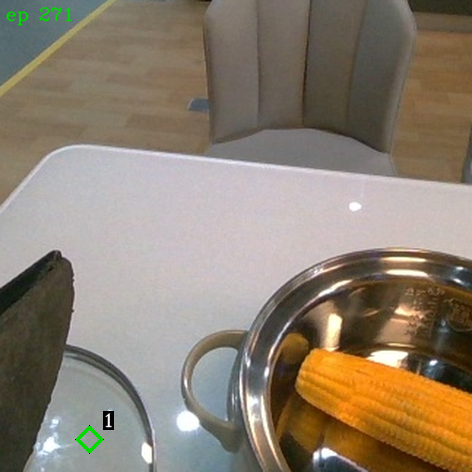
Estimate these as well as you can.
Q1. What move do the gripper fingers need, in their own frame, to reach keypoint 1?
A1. left: 0.140 m, then down: 0.353 m, then forward: 0.207 m

